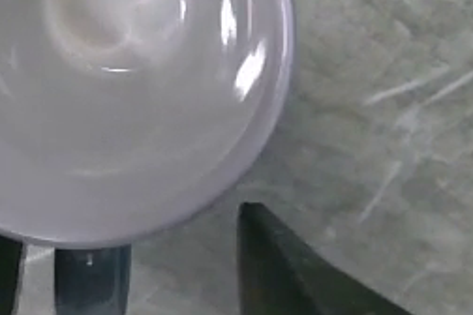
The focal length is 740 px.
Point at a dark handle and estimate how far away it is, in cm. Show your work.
Location: (89, 274)
Endpoints: (55, 291), (128, 291)
Span in the image = 128 − 55 = 73 px
Actual span ≈ 1.5 cm
Distance = focal length × actual span / span in the image = 740 × 1.5 / 73 = 15.2 cm
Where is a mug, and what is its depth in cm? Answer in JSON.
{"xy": [76, 15], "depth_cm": 13.3}
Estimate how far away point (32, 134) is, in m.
0.129
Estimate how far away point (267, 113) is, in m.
0.115
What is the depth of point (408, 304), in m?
0.213
